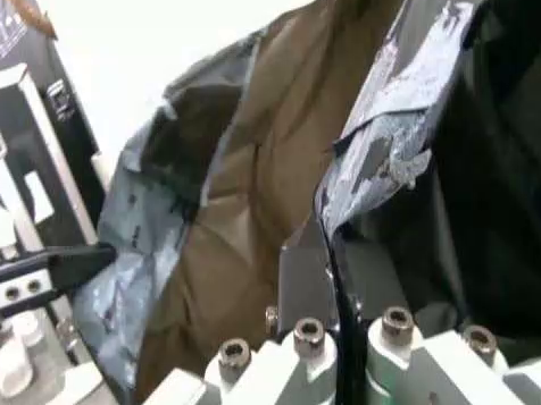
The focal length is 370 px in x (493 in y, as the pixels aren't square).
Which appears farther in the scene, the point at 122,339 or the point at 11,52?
the point at 11,52

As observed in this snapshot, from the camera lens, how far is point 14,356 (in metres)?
1.385

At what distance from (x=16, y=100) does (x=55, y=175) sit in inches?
7.02

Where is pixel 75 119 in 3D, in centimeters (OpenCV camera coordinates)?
(-74.4, -23.5, 146.5)

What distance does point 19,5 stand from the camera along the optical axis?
1.101 meters

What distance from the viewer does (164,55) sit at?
0.605 meters

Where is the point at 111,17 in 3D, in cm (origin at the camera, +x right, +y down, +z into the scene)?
(-26.8, -23.4, 65.4)

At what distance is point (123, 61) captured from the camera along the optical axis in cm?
67.6

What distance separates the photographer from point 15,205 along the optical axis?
3.521 ft

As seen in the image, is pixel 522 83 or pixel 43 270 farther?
pixel 522 83

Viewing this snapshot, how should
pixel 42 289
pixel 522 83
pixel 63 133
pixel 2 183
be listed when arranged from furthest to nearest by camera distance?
1. pixel 63 133
2. pixel 2 183
3. pixel 522 83
4. pixel 42 289

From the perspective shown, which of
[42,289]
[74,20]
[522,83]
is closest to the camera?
[42,289]

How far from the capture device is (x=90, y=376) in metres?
1.172

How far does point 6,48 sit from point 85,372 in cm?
107.7

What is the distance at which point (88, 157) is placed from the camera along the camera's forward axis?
4.813ft

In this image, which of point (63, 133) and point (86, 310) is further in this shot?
point (63, 133)

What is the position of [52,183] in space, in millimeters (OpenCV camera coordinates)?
(-649, -41, 1138)

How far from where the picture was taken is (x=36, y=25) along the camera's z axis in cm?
113.0

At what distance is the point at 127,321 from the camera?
0.209m

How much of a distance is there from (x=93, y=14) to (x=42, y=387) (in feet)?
3.425

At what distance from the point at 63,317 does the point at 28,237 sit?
0.210 meters

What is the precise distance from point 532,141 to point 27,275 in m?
0.354

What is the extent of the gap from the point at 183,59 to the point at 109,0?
0.171 metres
